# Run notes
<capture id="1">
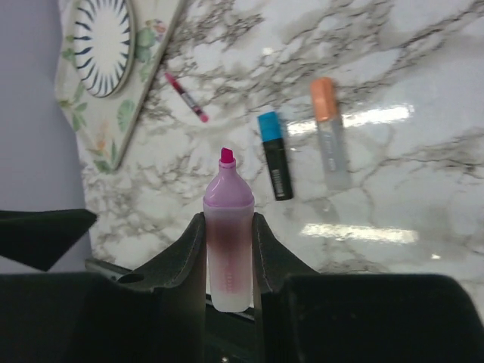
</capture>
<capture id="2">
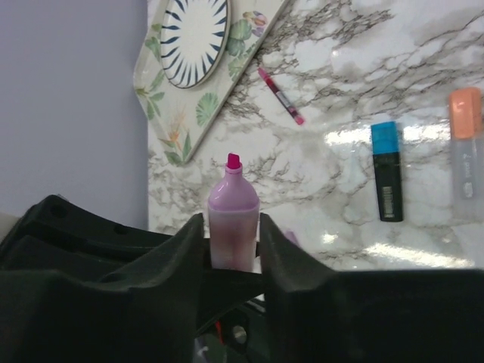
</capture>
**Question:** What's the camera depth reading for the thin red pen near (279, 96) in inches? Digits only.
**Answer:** 16.2

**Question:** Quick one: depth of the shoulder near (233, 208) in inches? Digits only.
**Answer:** 5.2

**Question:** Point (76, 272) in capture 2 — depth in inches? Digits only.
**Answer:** 5.4

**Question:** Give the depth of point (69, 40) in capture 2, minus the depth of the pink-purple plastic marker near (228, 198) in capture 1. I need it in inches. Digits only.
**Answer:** 18.6

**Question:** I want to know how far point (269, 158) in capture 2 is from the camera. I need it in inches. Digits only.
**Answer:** 17.4

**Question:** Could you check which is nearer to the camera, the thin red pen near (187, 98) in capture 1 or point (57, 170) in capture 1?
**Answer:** thin red pen near (187, 98) in capture 1

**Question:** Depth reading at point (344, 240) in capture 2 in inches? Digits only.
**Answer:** 14.2

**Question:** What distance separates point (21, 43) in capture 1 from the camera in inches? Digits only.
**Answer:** 25.3

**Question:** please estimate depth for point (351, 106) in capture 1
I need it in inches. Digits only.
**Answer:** 11.9

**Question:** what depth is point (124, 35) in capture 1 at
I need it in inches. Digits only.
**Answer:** 19.7

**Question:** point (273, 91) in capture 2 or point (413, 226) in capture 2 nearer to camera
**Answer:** point (413, 226) in capture 2

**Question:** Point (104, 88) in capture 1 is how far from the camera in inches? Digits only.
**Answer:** 22.1

